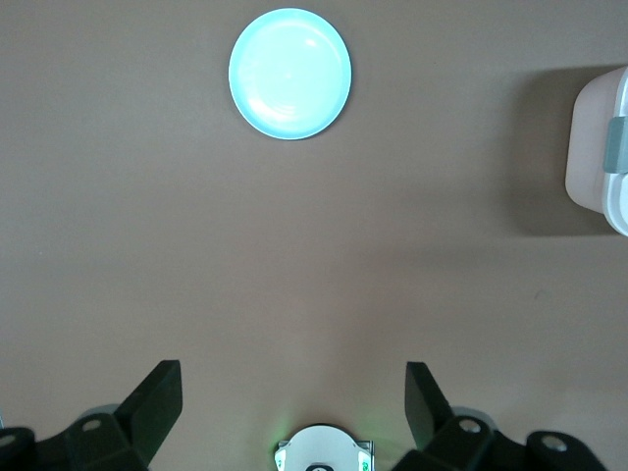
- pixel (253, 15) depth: 56.6 cm
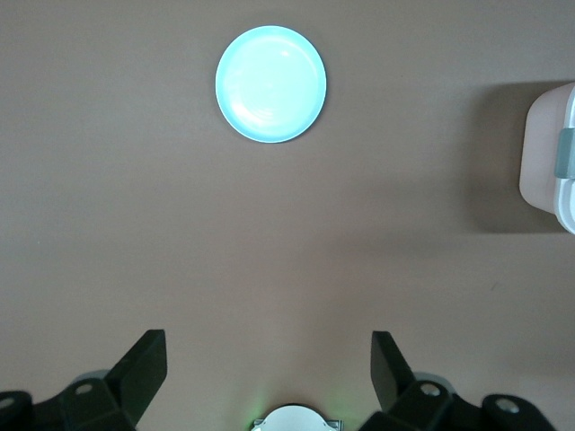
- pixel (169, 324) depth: 70.0 cm
